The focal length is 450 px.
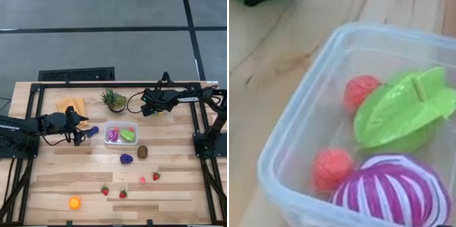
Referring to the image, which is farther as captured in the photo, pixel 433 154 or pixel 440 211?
pixel 433 154

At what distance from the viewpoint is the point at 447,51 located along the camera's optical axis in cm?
32.6

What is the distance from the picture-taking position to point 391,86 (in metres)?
0.300

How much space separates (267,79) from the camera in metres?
0.366

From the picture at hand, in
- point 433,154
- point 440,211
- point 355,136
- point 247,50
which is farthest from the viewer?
point 247,50

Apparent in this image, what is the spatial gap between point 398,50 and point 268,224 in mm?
157

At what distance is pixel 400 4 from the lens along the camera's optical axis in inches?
18.73

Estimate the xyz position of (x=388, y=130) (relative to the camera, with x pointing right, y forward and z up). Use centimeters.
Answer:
(2.8, 28.8, -1.1)

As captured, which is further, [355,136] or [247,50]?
[247,50]

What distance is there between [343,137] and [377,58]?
0.066 meters

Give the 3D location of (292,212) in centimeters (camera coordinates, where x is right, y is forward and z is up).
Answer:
(-2.5, 21.3, -4.8)

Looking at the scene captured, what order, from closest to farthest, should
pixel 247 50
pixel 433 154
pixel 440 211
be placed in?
pixel 440 211
pixel 433 154
pixel 247 50

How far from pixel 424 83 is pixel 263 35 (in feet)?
0.578

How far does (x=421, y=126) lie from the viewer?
0.290 m

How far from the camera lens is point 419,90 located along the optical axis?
0.298 m

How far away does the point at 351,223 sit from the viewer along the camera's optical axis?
20.6cm

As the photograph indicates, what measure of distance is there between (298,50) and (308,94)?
137mm

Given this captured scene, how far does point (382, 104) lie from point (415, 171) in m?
0.062

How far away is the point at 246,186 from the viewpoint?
0.278 meters

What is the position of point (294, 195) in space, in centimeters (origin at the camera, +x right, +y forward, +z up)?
(-2.3, 21.1, -3.9)

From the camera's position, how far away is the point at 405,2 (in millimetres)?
481

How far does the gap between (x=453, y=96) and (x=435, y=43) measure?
0.142ft
